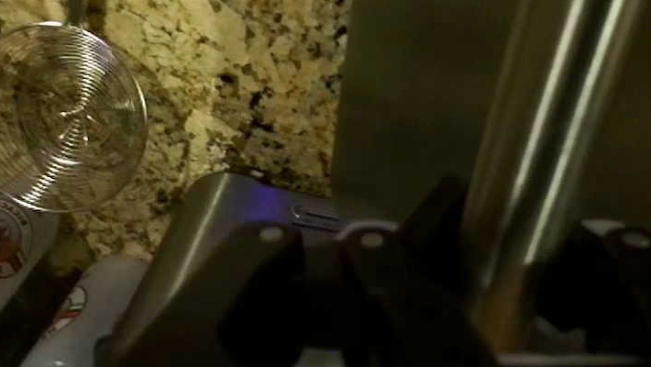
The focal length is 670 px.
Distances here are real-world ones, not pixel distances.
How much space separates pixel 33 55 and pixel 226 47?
0.150 metres

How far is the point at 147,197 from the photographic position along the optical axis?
583mm

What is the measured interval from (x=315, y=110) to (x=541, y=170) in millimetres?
399

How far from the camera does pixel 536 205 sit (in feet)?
0.411

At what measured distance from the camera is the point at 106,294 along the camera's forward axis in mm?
566

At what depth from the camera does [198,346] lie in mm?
97

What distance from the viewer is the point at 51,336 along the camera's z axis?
1.754ft

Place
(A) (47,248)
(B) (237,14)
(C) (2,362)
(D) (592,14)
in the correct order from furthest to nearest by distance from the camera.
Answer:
1. (A) (47,248)
2. (C) (2,362)
3. (B) (237,14)
4. (D) (592,14)

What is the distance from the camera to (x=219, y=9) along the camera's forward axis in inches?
18.88

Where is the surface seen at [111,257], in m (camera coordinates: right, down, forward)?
(-0.192, 0.066, 0.616)

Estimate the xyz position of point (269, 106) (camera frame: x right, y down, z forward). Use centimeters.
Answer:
(-4.3, -5.9, 51.8)

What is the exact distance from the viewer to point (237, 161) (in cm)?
54.9

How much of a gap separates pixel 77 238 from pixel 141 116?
6.17 inches

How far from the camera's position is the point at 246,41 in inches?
19.31

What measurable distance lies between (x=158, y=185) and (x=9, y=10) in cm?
17.5

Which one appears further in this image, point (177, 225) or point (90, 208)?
point (90, 208)

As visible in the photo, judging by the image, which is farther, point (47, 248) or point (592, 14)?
point (47, 248)
